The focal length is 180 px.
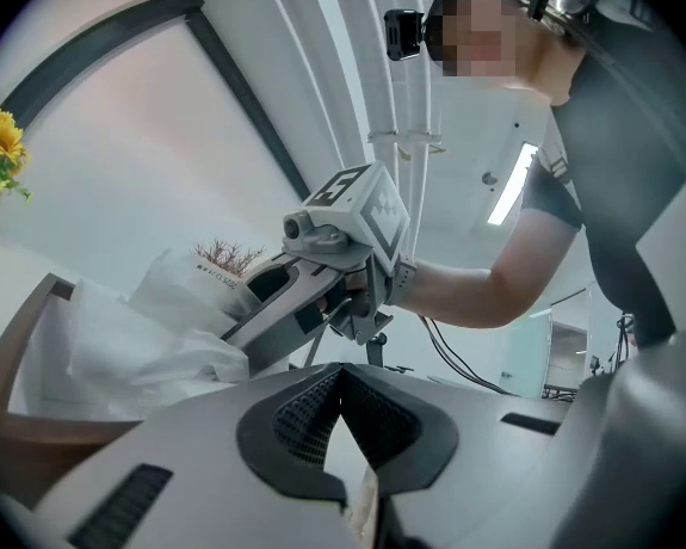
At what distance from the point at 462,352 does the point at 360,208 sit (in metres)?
3.21

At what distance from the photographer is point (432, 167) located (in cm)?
214.2

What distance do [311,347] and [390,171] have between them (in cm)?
194.1

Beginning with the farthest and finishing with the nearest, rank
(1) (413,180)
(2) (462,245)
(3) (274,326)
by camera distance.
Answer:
(2) (462,245)
(1) (413,180)
(3) (274,326)

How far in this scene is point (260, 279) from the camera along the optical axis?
14.8 centimetres

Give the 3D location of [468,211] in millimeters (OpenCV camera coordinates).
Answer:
(2067, -1034, 2550)

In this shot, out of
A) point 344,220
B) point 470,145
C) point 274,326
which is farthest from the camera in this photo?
point 470,145

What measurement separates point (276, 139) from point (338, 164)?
1.376ft

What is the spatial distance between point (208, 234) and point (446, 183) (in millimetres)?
2890

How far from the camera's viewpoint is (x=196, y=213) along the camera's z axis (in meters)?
0.67

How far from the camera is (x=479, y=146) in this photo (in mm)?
1597

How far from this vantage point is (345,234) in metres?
0.12

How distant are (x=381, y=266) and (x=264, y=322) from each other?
8.9 centimetres

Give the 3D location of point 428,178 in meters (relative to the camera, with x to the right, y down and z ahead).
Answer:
(1.260, -1.408, 2.321)

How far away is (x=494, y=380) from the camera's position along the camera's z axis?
2090mm

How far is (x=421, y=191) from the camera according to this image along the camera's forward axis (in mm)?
1216

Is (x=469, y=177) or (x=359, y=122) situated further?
(x=469, y=177)

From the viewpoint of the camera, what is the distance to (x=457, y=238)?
3188 millimetres

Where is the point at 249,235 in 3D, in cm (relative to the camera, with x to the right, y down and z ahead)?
(-55.8, -23.4, 99.6)

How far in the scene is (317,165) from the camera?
1.05 m

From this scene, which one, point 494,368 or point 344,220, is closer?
point 344,220

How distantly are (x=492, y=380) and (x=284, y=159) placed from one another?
3777mm

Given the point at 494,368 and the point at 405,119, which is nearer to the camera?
the point at 405,119
